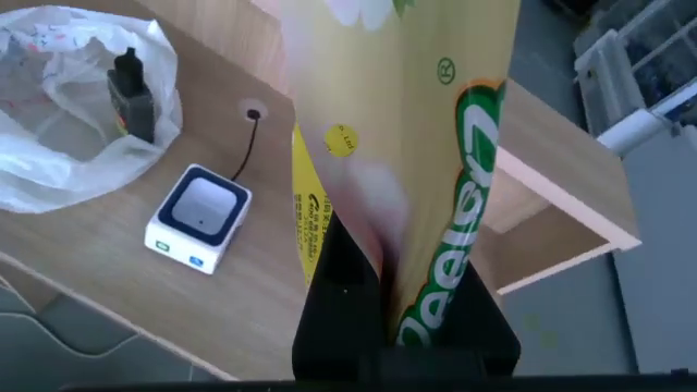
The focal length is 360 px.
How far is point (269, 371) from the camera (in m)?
0.453
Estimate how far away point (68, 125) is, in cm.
48.3
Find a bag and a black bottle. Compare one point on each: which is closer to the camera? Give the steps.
Bag: at (71, 159), depth ≈ 39.1 cm
Black bottle: at (132, 97), depth ≈ 44.2 cm
Comparison: 39.1 < 44.2
Closer to the camera: bag
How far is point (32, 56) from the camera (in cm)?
46.9
